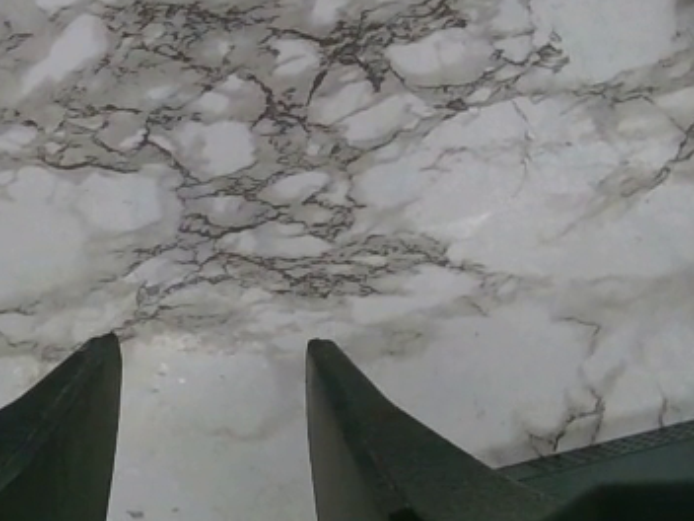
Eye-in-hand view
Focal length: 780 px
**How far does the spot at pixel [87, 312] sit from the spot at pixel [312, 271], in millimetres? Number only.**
86

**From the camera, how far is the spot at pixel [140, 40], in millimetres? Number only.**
296

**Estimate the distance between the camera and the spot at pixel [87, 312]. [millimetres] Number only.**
281

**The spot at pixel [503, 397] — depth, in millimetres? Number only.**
294

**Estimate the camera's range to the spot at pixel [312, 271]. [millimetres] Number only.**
292

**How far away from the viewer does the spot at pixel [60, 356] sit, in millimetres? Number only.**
278

